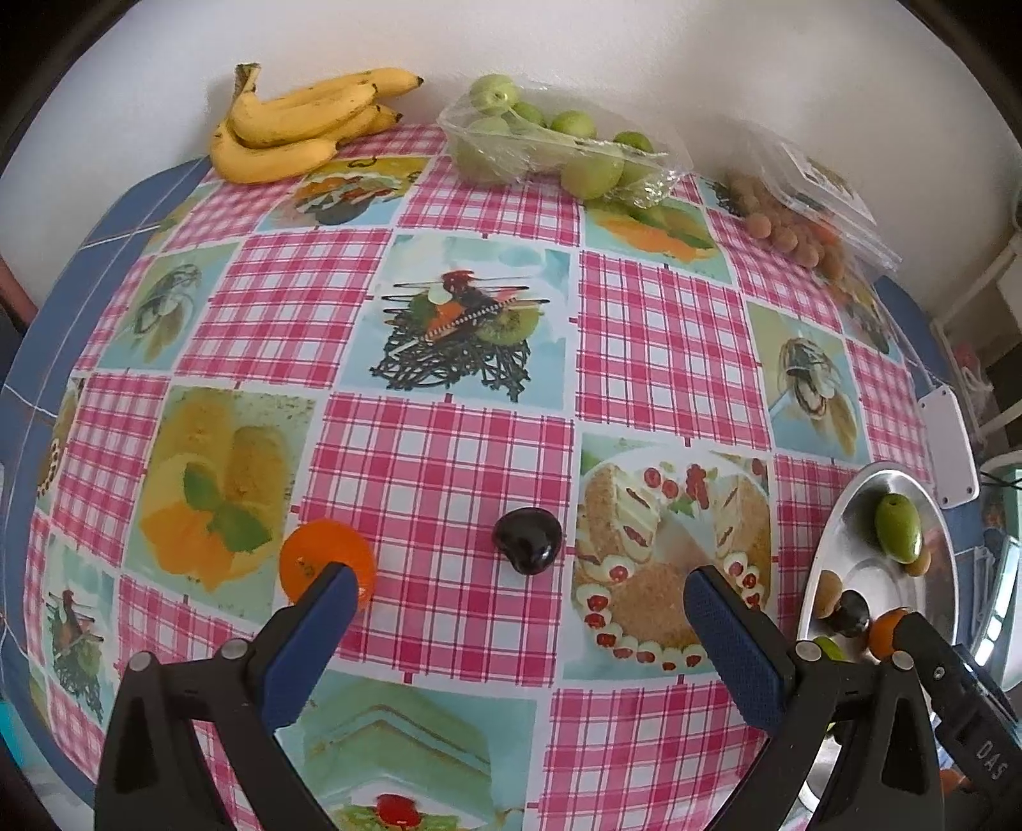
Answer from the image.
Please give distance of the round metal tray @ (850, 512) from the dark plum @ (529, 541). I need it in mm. 207 millimeters
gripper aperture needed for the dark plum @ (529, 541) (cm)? 2.5 centimeters
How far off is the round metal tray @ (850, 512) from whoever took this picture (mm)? 179 millimeters
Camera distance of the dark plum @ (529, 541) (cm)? 14.5 centimeters
